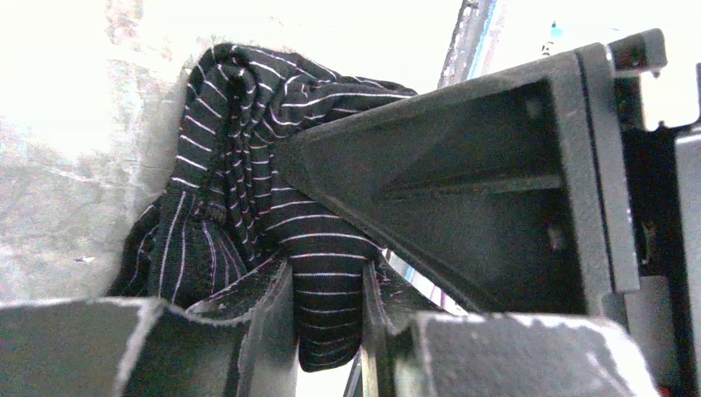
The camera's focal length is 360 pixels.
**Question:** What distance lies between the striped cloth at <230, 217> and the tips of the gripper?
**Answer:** Roughly 52 millimeters.

